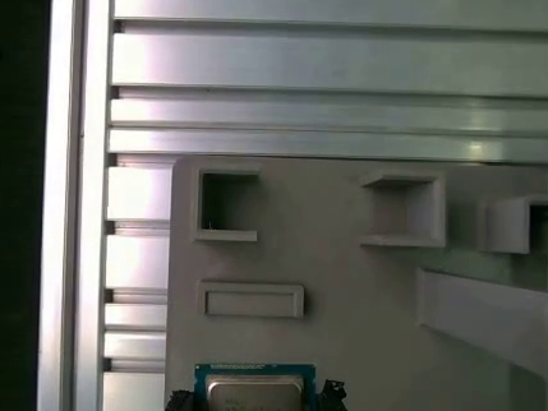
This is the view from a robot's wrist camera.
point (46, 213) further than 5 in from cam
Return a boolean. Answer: true
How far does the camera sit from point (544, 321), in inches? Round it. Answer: 7 in
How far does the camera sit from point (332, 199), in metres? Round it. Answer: 0.29 m
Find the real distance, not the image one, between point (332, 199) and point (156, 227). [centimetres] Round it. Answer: 10 cm
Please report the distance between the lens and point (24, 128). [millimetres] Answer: 1106 mm
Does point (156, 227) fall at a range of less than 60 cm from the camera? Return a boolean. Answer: true
